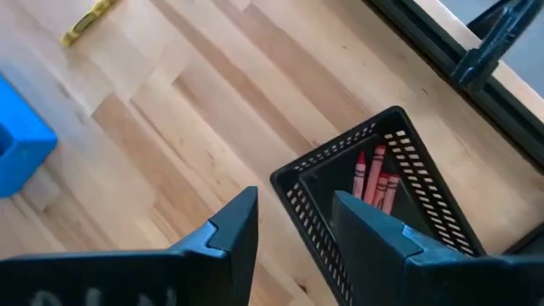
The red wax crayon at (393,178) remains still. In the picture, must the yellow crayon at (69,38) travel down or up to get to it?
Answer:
Down.
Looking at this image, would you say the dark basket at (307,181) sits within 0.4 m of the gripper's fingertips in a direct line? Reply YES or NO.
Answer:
YES.
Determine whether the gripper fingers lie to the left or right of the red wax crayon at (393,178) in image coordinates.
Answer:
Left.
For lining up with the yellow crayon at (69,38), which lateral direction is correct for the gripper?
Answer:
Left.
